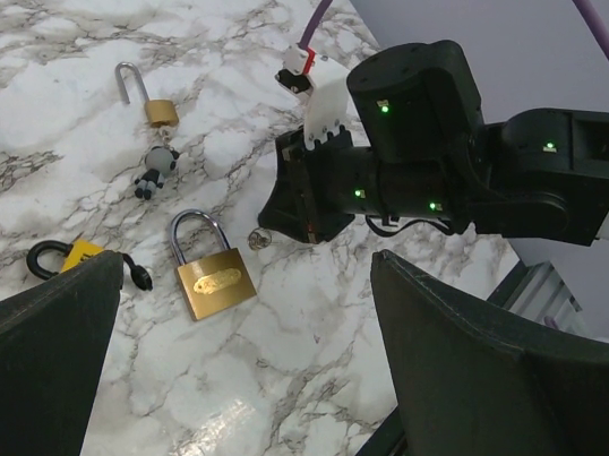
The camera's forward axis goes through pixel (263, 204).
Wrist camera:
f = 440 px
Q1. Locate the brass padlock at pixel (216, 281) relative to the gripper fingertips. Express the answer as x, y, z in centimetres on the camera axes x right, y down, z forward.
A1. (-3.6, 5.1, 25.5)

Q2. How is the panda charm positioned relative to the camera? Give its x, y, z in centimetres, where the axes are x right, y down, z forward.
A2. (-9.6, -4.0, 41.9)

